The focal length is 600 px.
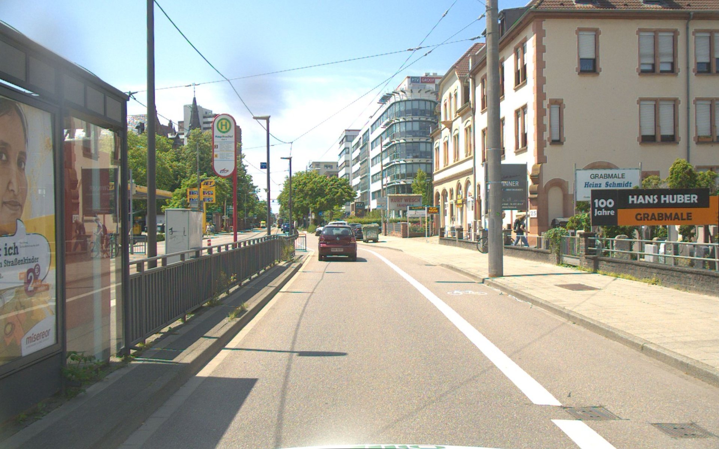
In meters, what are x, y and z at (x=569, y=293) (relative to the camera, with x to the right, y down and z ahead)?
(4.18, 1.41, 12.40)

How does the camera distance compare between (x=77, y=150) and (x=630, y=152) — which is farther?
(x=630, y=152)

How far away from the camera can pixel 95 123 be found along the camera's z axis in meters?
6.16

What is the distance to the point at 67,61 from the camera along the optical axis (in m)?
5.63

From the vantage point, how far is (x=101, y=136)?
5.67 m

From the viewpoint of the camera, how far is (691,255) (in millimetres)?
12085

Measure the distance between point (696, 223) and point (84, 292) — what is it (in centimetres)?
1689

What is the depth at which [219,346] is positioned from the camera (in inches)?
288

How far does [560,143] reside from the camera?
99.2ft

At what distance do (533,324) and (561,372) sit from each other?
3049 mm

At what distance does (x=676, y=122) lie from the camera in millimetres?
30789

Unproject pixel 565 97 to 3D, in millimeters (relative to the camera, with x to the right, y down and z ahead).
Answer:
(10032, -5908, 30305)

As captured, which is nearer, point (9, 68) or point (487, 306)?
point (9, 68)

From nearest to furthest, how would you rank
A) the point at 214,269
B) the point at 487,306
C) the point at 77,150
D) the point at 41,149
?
the point at 41,149 → the point at 77,150 → the point at 214,269 → the point at 487,306

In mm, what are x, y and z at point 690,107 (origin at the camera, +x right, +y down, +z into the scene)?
(16569, -5500, 30779)

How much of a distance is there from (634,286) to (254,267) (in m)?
8.77

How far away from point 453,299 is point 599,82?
870 inches

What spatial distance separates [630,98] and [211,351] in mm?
29047

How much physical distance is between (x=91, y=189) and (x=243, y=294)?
6.64 meters

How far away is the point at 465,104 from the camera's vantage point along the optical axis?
46466 mm

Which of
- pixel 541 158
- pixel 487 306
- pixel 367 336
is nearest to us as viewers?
pixel 367 336

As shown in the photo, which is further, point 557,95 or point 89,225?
point 557,95

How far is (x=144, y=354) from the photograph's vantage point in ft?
20.9
